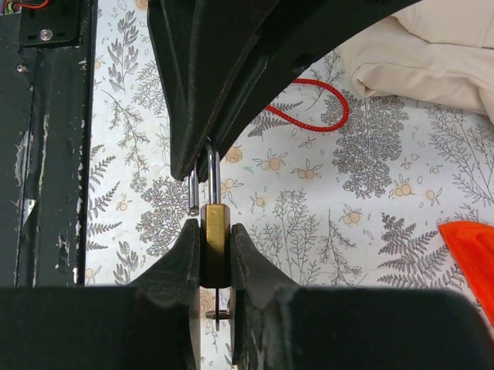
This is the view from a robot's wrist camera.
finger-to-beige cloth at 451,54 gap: 0.310 meters
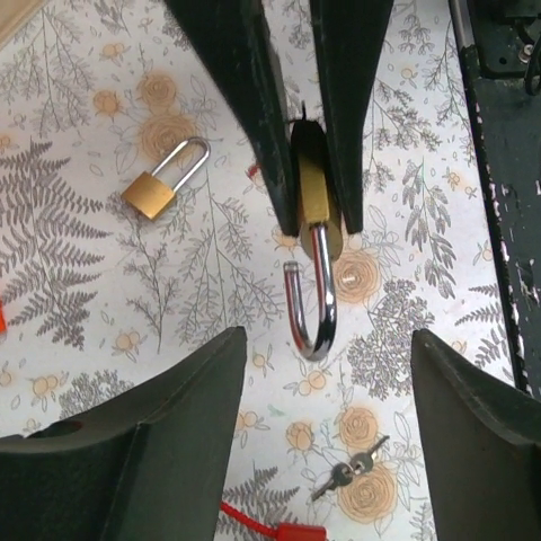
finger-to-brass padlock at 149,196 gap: 0.241 meters
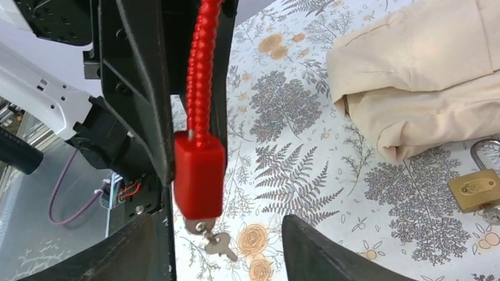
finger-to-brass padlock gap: 0.270 meters
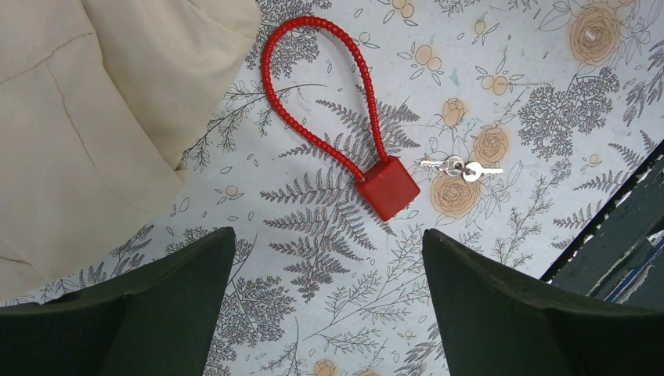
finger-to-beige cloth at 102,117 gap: 0.116 meters
